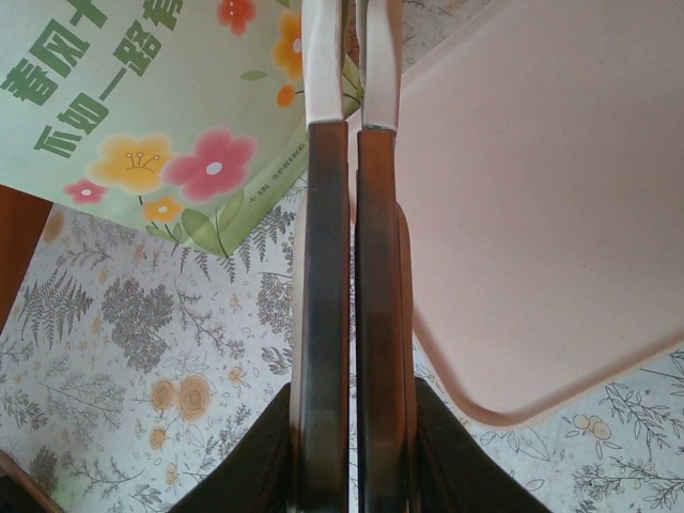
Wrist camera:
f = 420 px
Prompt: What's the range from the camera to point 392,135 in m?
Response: 0.085 m

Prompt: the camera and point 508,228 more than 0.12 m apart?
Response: yes

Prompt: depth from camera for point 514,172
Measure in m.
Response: 0.292 m

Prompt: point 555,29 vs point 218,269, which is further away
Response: point 218,269

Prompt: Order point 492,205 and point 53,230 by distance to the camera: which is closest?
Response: point 492,205

